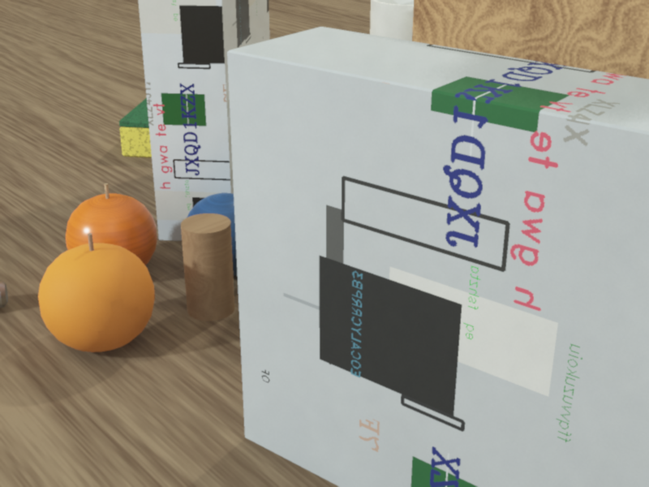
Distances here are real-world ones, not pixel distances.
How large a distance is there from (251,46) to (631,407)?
20.5 centimetres

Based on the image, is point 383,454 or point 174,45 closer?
point 383,454

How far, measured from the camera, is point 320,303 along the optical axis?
0.38m

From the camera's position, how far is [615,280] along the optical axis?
29.2cm

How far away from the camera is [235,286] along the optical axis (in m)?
0.60

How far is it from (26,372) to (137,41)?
0.86 meters

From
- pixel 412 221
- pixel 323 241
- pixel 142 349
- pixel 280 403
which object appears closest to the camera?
pixel 412 221

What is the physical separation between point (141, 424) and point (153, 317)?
0.11 m

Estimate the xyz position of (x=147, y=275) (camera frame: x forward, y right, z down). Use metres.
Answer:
(0.517, -0.103, 0.019)

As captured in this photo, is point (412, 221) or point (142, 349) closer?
point (412, 221)

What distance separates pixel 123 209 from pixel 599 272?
0.37 m

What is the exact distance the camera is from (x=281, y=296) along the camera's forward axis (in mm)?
396

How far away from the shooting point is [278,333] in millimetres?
406

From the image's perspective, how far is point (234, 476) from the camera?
42.4 centimetres

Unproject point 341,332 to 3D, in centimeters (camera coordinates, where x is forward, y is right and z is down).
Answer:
(38.0, 0.7, 3.8)

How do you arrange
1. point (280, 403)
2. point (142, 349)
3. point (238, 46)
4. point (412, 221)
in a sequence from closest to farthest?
point (412, 221)
point (280, 403)
point (142, 349)
point (238, 46)

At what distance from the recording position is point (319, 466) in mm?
420

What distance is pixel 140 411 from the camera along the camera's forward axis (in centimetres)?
47.1

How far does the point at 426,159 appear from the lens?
0.32 meters

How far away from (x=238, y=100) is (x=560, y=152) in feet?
0.47

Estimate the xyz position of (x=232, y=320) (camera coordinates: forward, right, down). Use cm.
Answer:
(55.7, -5.8, 4.8)
